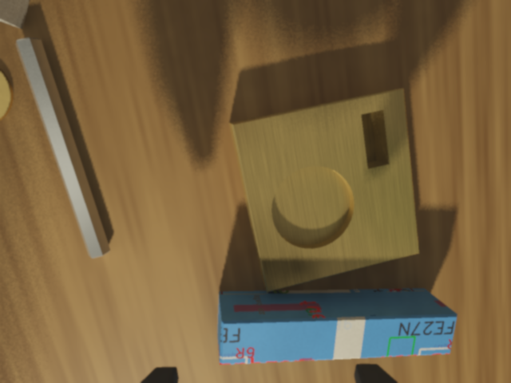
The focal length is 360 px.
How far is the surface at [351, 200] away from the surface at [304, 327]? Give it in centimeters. 5.0 cm
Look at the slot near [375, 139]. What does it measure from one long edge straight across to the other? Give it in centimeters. 0.9 cm
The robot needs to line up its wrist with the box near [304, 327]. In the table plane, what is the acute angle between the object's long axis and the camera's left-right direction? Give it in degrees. 3°
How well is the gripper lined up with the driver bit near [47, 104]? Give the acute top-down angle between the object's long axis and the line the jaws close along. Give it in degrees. 79°
